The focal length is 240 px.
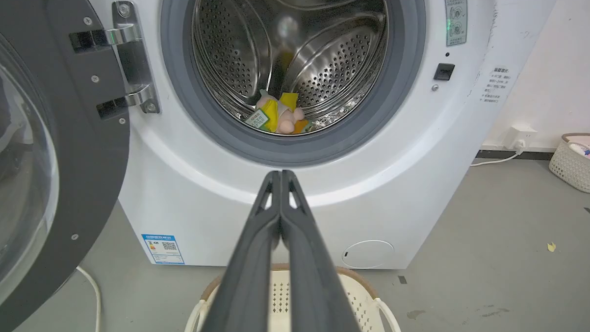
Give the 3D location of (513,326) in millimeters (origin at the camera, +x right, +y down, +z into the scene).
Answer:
(486, 357, 513)

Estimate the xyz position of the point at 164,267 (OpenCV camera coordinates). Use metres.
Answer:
(-0.323, 0.249, 0.570)

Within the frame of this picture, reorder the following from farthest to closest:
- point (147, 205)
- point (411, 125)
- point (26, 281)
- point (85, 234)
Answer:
point (147, 205) → point (411, 125) → point (85, 234) → point (26, 281)

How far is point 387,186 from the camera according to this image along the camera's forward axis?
416mm

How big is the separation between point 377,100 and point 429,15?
0.121 meters

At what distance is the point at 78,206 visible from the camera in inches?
10.59

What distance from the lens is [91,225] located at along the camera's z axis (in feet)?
0.964

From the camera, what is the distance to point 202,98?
35.0 cm

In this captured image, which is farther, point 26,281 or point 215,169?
point 215,169

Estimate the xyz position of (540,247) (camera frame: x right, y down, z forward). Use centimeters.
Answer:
(72.5, 24.2, 68.8)

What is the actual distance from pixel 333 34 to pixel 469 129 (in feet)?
1.388

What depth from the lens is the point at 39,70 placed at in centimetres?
20.1

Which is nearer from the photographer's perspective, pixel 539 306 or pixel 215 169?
pixel 215 169

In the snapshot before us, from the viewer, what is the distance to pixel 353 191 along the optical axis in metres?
0.431

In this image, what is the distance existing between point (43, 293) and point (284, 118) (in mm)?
466

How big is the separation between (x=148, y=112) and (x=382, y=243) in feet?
1.656

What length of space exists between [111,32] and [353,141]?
1.134 ft

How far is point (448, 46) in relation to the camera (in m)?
0.306

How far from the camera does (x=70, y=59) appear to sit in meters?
0.220

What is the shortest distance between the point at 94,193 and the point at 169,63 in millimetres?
192

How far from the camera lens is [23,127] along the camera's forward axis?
20.6 centimetres

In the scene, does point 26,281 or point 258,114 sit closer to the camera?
point 26,281

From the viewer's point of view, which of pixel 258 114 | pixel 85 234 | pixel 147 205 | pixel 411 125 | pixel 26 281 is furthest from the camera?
pixel 258 114
